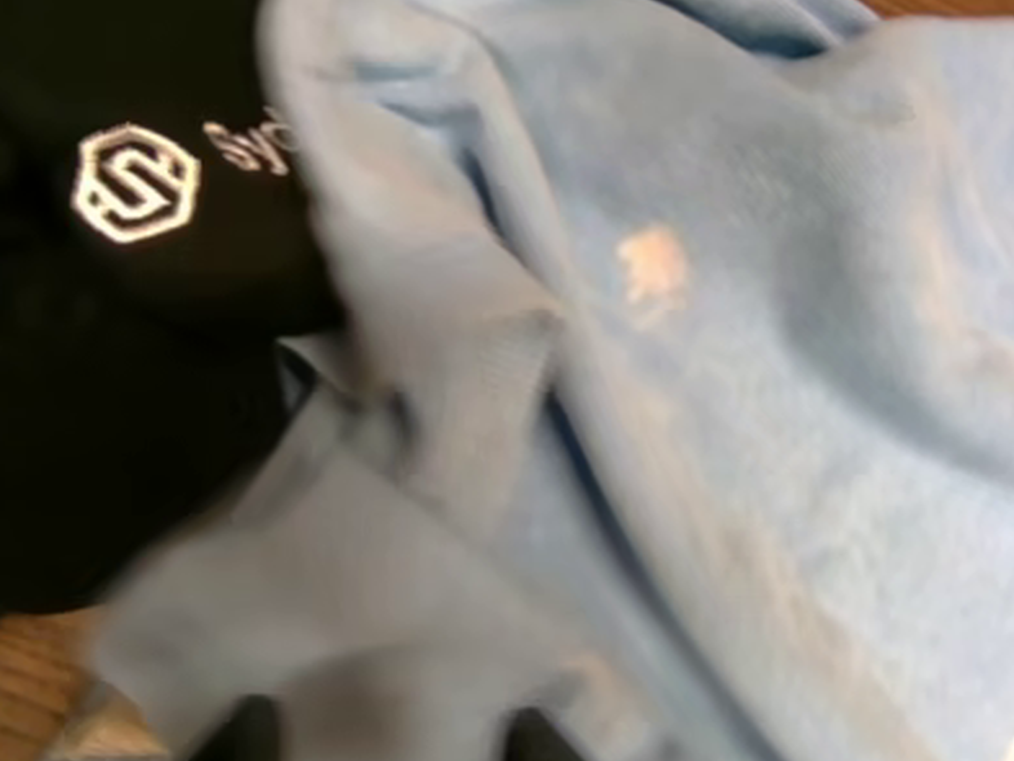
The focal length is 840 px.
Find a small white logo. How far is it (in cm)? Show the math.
Pixel: (140, 171)
Edges: (78, 176), (195, 195)
Span in the image = sqrt((195 - 78)^2 + (195 - 176)^2) = 119 px
Actual span ≈ 1.7 cm
Distance = focal length * actual span / span in the image = 840 * 1.7 / 119 = 12.0 cm
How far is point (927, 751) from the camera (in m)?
0.16
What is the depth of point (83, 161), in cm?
12.2
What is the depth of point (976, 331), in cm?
16.5
